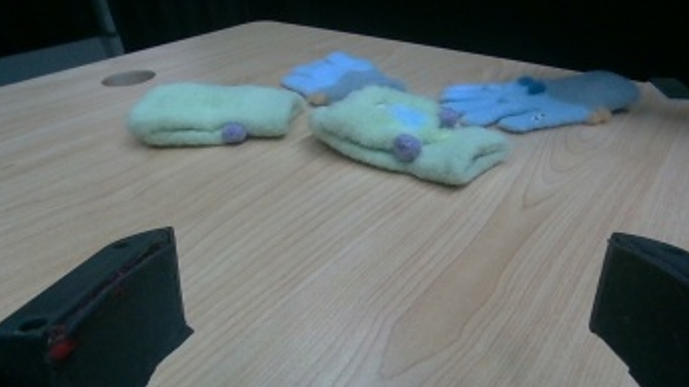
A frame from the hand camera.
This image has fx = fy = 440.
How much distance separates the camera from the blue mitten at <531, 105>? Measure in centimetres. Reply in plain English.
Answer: Seen from the camera, the blue mitten at <531, 105> lies at a depth of 31.1 cm.
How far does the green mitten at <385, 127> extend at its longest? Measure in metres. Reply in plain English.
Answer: Judging from the image, the green mitten at <385, 127> is about 0.118 m long.
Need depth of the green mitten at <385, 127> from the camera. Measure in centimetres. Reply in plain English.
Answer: The green mitten at <385, 127> lies at roughly 25.8 cm from the camera.
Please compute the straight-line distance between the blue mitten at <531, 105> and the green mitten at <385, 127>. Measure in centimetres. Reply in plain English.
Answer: Measured in 3D, the distance from the blue mitten at <531, 105> to the green mitten at <385, 127> is 12.6 cm.
